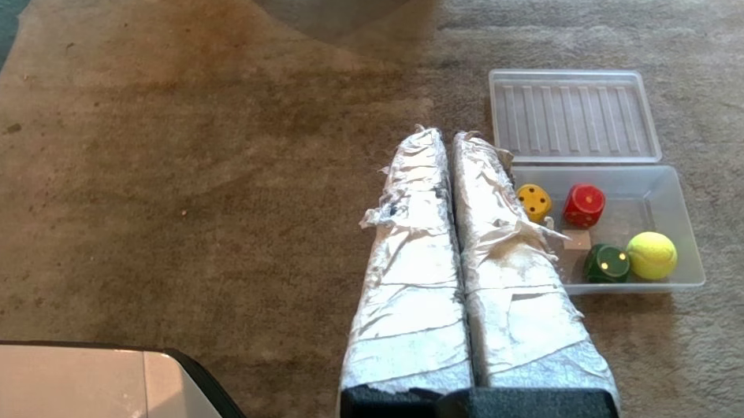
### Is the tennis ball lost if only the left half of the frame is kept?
yes

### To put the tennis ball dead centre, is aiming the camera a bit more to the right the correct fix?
yes

